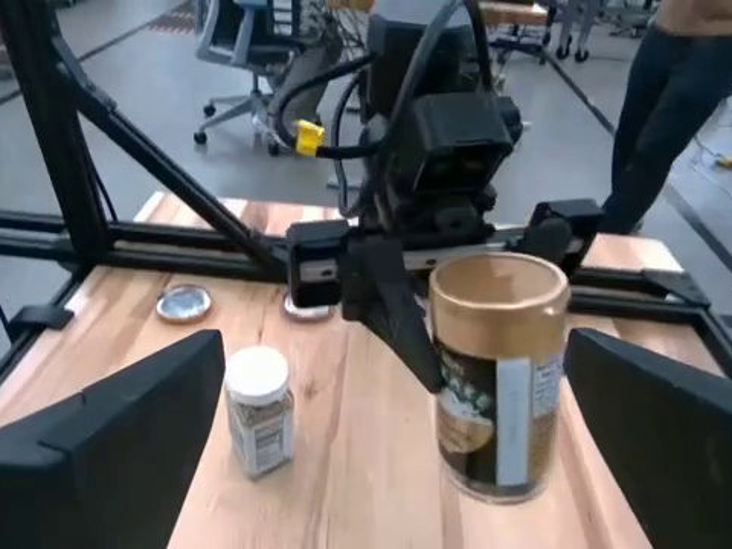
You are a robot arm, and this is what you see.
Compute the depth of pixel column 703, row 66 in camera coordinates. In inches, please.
62.3 inches.
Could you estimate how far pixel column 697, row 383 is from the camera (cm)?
8.0 centimeters.
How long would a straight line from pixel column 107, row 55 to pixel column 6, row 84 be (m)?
0.884 meters.
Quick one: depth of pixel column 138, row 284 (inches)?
22.5 inches.
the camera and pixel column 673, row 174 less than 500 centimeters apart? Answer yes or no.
Yes.
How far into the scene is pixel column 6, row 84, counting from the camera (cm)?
287.1 centimeters.
